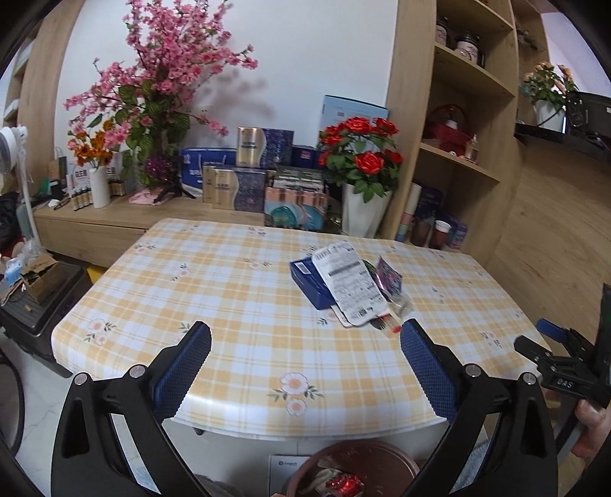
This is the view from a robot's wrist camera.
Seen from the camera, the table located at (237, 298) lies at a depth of 0.433 meters.
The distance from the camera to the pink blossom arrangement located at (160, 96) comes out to 0.647 meters.
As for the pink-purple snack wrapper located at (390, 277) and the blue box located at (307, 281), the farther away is the pink-purple snack wrapper.
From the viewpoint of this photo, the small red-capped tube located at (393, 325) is 0.421 meters away.
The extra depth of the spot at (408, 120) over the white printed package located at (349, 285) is 0.191 meters.
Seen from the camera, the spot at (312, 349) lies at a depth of 0.358 meters.
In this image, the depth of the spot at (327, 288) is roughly 0.448 meters.
